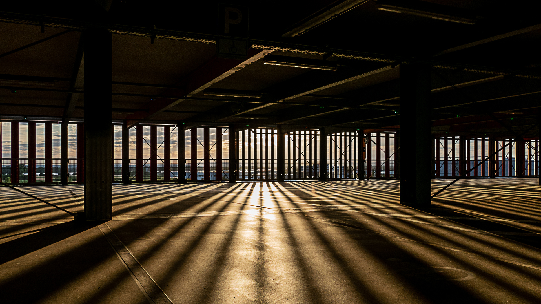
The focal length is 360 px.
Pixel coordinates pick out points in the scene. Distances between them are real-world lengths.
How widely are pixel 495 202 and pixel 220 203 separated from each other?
10.5m

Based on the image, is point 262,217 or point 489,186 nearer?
point 262,217

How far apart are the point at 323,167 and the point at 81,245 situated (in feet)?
93.5

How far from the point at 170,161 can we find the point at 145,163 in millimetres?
2286

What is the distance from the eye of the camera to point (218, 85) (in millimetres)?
18109

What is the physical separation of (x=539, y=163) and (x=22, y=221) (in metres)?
29.0

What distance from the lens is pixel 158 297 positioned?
3875 mm

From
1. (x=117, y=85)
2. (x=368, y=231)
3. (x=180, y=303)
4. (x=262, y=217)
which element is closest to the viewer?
(x=180, y=303)

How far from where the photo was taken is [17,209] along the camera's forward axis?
11562mm

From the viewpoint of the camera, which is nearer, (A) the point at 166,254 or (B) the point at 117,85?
(A) the point at 166,254

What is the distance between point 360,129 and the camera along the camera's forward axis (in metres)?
34.8

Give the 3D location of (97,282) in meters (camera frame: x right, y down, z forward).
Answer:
(-2.09, 1.58, 4.36)

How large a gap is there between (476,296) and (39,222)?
932cm

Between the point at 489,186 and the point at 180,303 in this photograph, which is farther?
the point at 489,186

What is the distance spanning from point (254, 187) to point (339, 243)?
1711 centimetres

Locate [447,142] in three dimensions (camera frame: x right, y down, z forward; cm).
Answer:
(2113, -109, 4300)

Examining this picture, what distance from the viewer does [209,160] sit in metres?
34.3

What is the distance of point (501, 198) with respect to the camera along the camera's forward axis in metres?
15.4

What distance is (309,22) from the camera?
8188 mm

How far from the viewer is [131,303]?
3734 mm

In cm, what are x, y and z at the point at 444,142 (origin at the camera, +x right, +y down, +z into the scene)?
(2051, -111, 4241)

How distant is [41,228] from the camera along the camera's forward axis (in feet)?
26.3

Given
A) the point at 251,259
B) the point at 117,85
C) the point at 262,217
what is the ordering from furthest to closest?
1. the point at 117,85
2. the point at 262,217
3. the point at 251,259
